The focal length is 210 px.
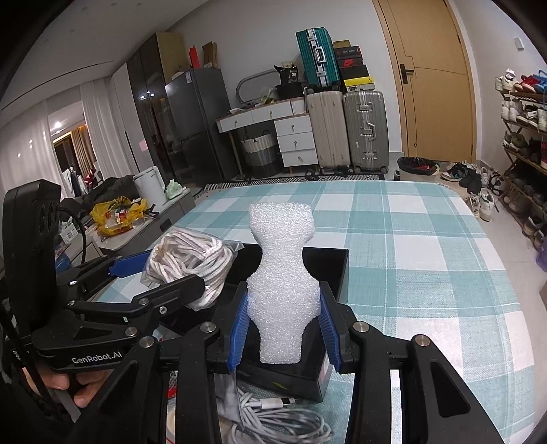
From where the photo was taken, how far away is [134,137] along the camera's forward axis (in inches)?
92.71

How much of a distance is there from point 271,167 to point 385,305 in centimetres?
204.5

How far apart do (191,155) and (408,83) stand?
8.437ft

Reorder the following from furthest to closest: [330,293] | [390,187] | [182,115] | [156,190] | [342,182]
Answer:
[182,115], [156,190], [342,182], [390,187], [330,293]

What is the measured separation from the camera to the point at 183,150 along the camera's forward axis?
87.86 inches

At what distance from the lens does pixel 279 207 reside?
0.118 m

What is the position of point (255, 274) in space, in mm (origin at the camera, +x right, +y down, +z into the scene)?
(-15, 20, 111)

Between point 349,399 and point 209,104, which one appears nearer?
point 349,399

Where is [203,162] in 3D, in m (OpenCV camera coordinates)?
(-0.937, -0.877, 2.235)

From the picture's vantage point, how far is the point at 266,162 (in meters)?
2.028

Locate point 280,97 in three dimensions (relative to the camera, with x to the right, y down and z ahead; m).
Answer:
(-0.026, -1.288, 1.641)

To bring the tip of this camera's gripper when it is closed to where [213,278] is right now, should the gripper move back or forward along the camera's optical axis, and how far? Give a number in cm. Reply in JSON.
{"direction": "forward", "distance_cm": 2.1}

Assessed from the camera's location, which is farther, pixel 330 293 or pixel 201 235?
pixel 201 235

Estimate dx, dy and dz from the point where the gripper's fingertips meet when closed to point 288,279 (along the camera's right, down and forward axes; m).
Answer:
(0.001, -0.015, -0.023)

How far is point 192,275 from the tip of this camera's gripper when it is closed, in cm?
6.6

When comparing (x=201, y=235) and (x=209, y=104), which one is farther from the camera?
(x=209, y=104)

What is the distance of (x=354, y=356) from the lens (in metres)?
0.064

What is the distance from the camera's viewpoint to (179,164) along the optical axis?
2525 mm

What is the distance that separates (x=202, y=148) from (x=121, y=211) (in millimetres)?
1553

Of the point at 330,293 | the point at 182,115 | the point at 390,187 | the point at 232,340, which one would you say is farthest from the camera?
the point at 182,115

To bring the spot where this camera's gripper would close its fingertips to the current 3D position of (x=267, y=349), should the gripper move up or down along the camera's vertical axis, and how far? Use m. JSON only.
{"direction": "down", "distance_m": 0.024}

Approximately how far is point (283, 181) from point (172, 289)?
190.6cm

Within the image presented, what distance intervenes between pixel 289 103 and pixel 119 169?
293.5 centimetres

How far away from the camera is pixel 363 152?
5.268ft

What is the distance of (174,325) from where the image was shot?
14.8 cm

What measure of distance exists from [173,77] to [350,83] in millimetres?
1995

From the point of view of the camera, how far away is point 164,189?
1.059 meters
